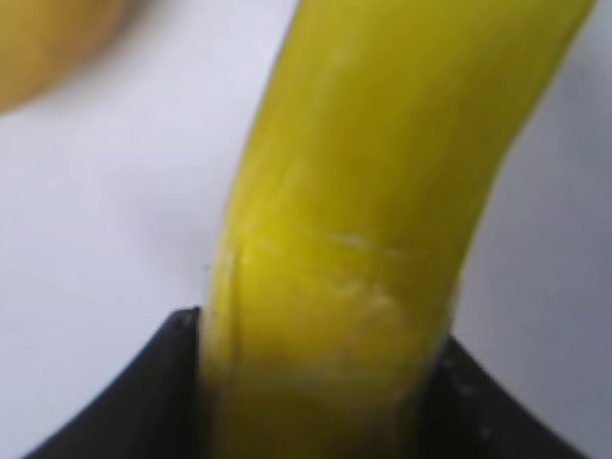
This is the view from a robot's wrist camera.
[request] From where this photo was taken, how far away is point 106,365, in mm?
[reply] Around 226 mm.
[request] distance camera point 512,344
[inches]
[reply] The camera is 7.9 in from point 512,344.
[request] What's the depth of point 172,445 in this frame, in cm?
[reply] Roughly 9.4 cm from the viewpoint.
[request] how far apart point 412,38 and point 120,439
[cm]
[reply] roughly 6.0 cm
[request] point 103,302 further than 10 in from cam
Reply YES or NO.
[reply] NO
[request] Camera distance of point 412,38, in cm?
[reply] Its depth is about 8.8 cm.
